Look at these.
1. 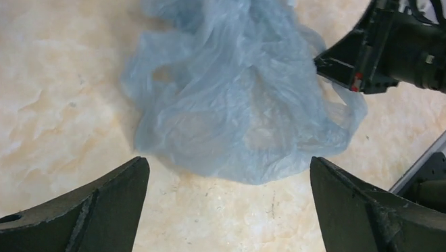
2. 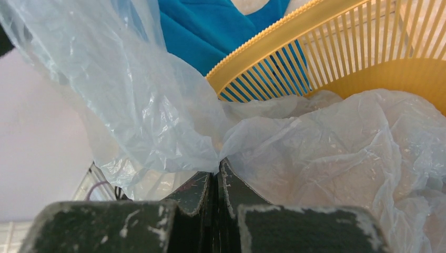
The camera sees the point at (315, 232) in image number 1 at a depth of 36.2 centimetres.
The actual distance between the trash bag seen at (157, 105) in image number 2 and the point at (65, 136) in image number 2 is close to 67.6 centimetres.
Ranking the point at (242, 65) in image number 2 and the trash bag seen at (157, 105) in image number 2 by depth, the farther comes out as the point at (242, 65) in image number 2.
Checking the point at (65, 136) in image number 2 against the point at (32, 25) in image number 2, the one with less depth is the point at (32, 25) in image number 2.
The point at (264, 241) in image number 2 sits 2.9 centimetres from the camera.
